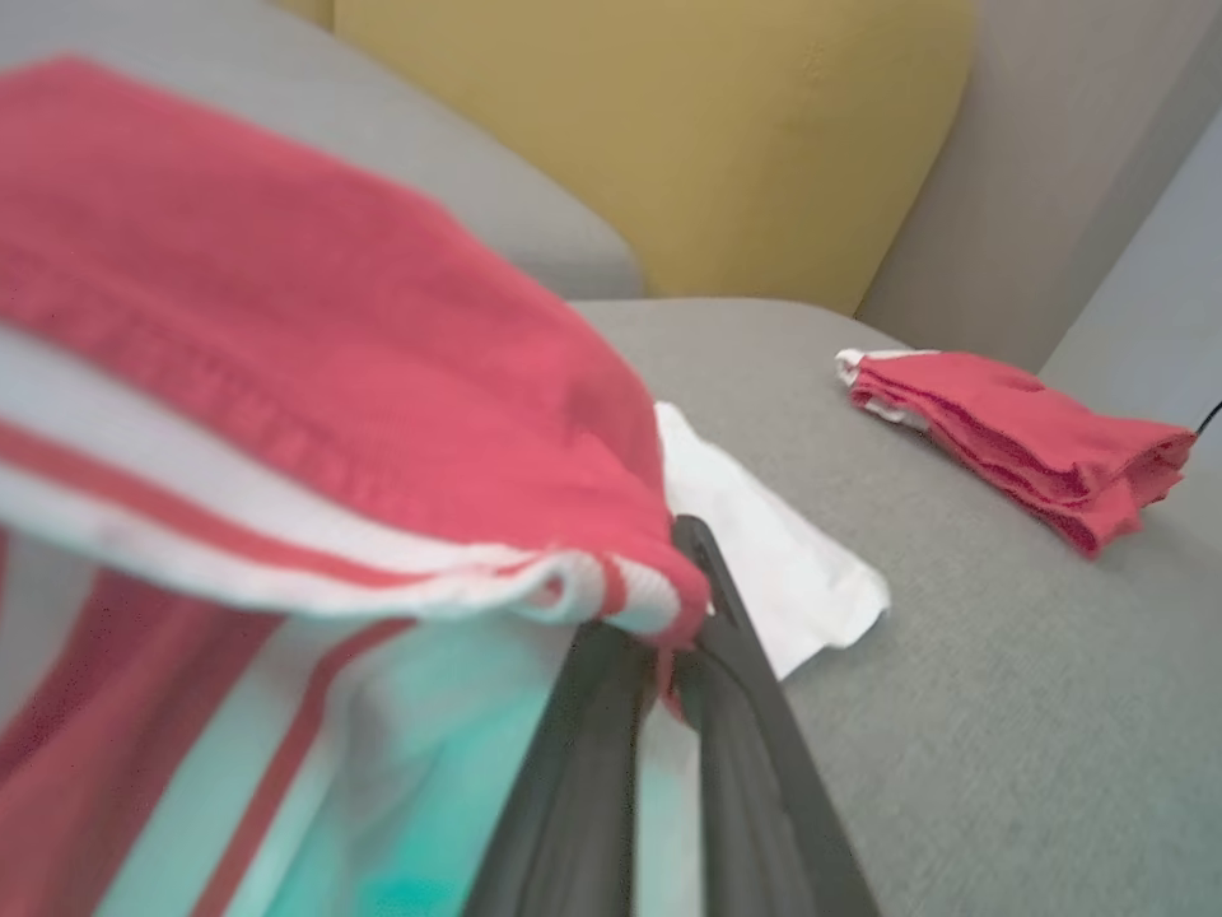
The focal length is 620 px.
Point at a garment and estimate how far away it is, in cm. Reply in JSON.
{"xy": [1076, 462], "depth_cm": 29.2}
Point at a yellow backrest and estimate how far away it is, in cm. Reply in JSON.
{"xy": [737, 119], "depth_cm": 56.4}
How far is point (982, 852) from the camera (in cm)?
15.4
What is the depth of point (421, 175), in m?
0.504
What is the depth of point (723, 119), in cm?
57.3
